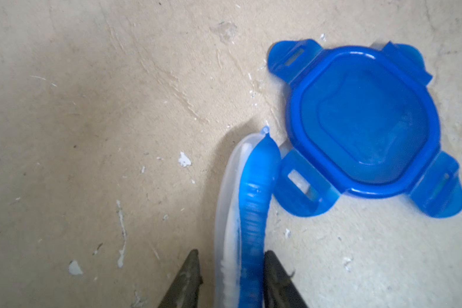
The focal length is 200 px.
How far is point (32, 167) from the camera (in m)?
0.11
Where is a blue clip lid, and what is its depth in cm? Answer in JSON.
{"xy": [363, 120], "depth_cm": 11.4}
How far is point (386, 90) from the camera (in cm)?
11.8
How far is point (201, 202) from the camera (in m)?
0.11
